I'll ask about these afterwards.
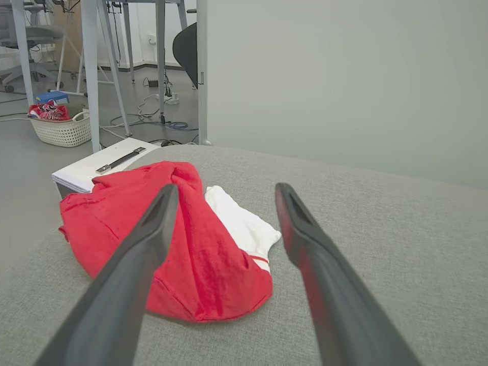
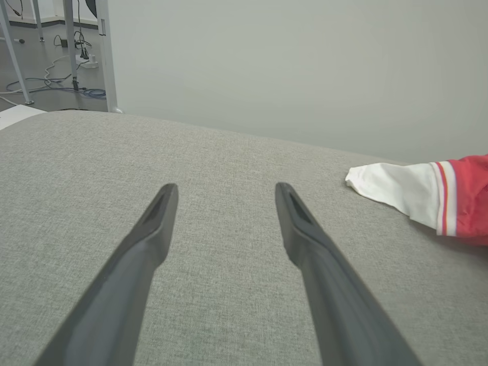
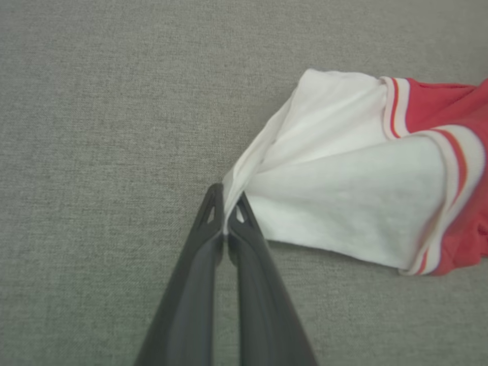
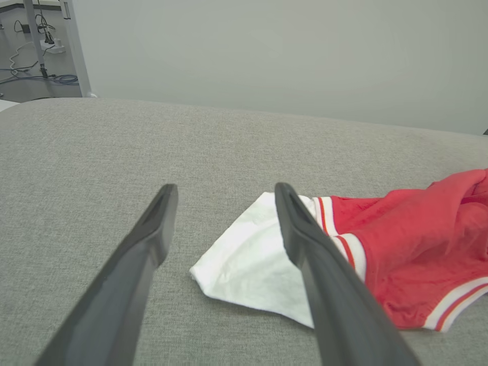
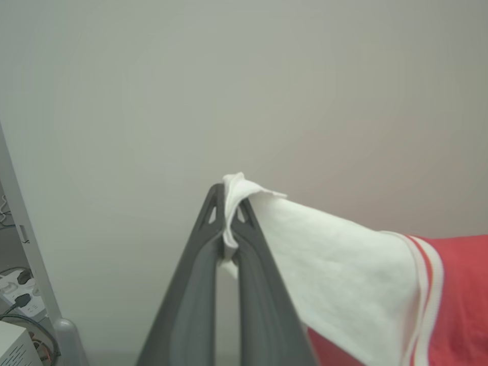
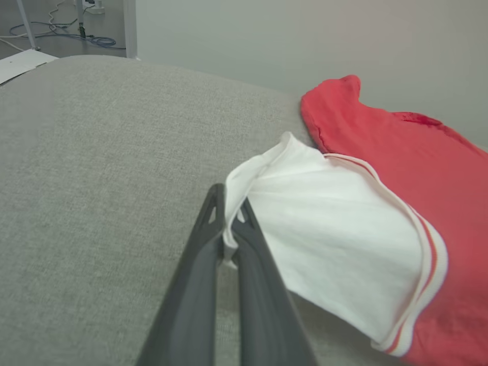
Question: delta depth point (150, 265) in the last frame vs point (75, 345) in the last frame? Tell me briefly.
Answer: Approximately 3.4 cm.

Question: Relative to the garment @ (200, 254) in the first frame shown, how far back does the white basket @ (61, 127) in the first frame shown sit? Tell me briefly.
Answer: by 85.4 cm

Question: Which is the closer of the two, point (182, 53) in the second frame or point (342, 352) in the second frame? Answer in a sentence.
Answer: Point (342, 352) in the second frame is the nearer one.

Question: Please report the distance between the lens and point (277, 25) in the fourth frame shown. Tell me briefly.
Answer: Estimated at 53.7 cm.

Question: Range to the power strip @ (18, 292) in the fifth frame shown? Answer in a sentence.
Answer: I'd estimate 67.9 cm.

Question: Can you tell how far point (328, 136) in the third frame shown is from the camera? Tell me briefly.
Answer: Approximately 14.2 cm.

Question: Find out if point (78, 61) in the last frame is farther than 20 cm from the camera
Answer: Yep

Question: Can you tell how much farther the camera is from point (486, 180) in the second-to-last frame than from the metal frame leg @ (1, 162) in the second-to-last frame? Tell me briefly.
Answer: Around 5.2 cm deeper.

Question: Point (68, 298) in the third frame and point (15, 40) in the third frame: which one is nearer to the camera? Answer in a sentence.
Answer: Point (68, 298) in the third frame sits closer.

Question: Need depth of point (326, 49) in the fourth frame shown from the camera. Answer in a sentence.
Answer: It's about 57.9 cm away.

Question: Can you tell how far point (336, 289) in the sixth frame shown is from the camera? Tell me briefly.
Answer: Depth: 13.4 cm.

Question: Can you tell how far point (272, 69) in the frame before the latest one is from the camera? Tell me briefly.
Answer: Approximately 26.0 cm.

